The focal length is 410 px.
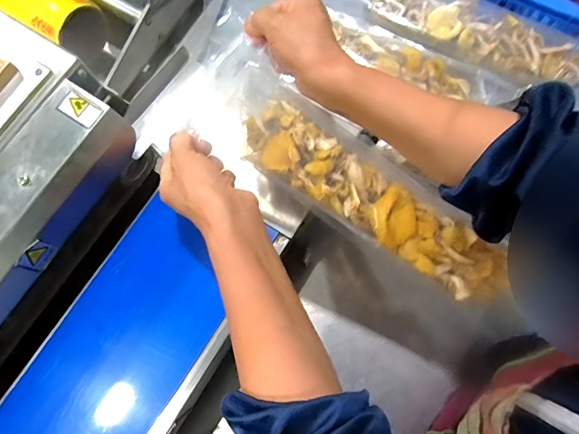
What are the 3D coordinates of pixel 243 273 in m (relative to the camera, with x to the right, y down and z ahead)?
(-0.035, 0.042, 0.310)

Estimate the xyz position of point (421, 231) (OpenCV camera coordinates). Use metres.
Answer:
(0.124, 0.013, 0.386)

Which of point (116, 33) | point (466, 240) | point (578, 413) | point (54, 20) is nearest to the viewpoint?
point (578, 413)

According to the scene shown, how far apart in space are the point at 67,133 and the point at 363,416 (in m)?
0.32

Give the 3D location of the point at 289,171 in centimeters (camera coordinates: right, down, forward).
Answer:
(0.0, -4.0, 36.5)

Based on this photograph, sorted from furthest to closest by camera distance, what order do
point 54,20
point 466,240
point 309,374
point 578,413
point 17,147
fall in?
point 54,20 > point 466,240 > point 17,147 > point 309,374 > point 578,413

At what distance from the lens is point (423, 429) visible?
511 mm

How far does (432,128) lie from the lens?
1.108 ft

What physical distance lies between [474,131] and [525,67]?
31.9 centimetres

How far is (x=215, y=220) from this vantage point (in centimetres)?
31.8

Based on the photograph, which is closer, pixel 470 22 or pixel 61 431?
pixel 470 22

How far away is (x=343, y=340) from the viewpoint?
1.773 ft

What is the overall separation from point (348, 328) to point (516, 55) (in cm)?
43.5

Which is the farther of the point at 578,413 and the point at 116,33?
the point at 116,33

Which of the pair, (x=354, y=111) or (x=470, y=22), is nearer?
(x=354, y=111)

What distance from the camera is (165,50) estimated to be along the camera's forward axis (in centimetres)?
64.6

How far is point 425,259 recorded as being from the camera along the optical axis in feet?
1.26

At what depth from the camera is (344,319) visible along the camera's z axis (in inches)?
21.34

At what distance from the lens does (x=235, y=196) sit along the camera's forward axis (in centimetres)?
33.2

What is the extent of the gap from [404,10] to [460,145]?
350 millimetres

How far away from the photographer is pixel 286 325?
0.31 metres

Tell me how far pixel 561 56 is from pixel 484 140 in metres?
0.34

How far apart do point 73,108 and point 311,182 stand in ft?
0.69
